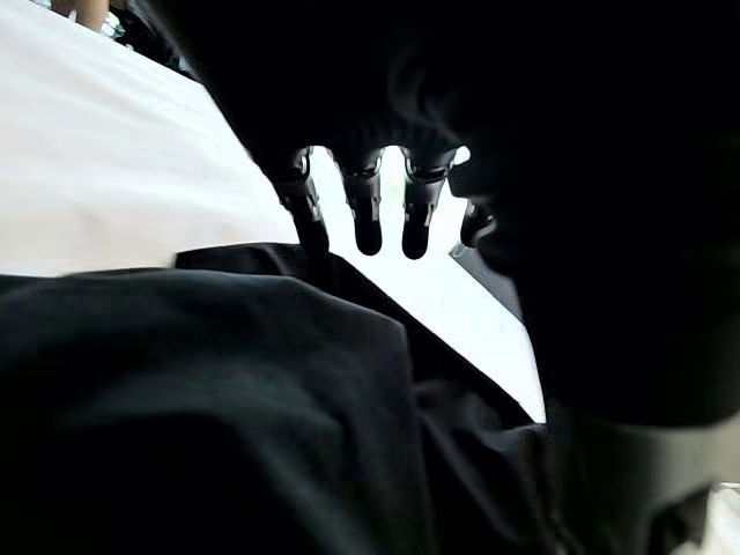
The distance between the camera and the spot at (289, 280) comes out to 155 millimetres.
The depth at the spot at (142, 390) is 96 millimetres.
The vector from the dark cloth @ (208, 404) to the spot at (112, 126) has a length of 294 millimetres.
From the viewpoint of this photo, the dark cloth @ (208, 404) is 100 millimetres away.
The distance from the camera to the spot at (64, 209) is 193 millimetres.
The distance between the lens and the spot at (479, 438) is 179 millimetres.
